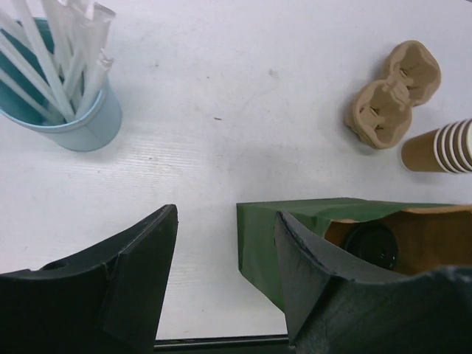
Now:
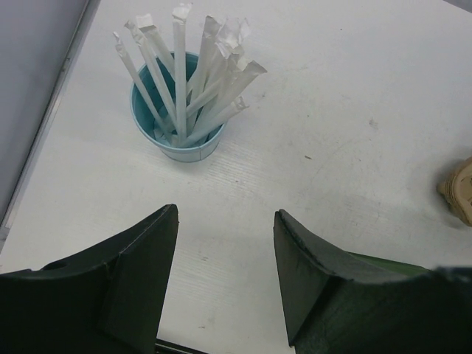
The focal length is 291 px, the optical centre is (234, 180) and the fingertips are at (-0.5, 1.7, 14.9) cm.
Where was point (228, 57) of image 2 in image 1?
[67, 4]
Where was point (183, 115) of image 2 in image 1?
[62, 95]
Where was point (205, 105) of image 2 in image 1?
[80, 77]
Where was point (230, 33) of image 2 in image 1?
out of view
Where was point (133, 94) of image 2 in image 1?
out of view
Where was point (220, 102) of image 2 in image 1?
[89, 66]
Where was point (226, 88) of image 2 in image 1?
[88, 47]
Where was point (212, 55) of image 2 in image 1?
[63, 16]
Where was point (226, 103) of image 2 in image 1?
[93, 65]
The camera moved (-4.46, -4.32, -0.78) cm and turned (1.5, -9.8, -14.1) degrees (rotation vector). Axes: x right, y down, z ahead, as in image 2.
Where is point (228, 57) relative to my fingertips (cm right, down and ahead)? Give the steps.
Match in image 1: (67, 4)
Lens distortion: small
Corrected for the turn = (67, 4) rotated by (-1.5, 9.8, 14.1) degrees = (171, -1)
Shift in y = -1 - 57 = -58 px
Pixels from centre = -1 - 180 = -181 px
Depth = (focal length · move down - pixels from centre · move ahead) / shift = (291 · (-4.32) - (-181) · (-0.78)) / (-58) = (-1257.12 - 141.18) / (-58) = -1398.3 / (-58) = 24.1 cm
Right of the camera = (x - centre x) · depth / focal length = (228 - 234) · 24.1 / 291 = -0.5 cm
Down from the camera = (y - centre y) · depth / focal length = (57 - 180) · 24.1 / 291 = -10.2 cm
Offset = (right, down, depth) - fingertips = (-0.5, -10.2, 24.1) - (-0.5, 1.7, 14.9) = (0.0, -11.9, 9.2) cm
Would the fingertips close on that exact spot? no
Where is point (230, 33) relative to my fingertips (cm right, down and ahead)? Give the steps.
Match in image 1: out of view, so can't triangulate
Depth ≈ 24.0 cm
Right of the camera = (x - centre x) · depth / focal length = (230 - 234) · 24.0 / 291 = -0.3 cm
Down from the camera = (y - centre y) · depth / focal length = (33 - 180) · 24.0 / 291 = -12.1 cm
Offset = (right, down, depth) - fingertips = (-0.3, -12.1, 24.0) - (-0.5, 1.7, 14.9) = (0.2, -13.8, 9.1) cm
Would the fingertips close on that exact spot? no
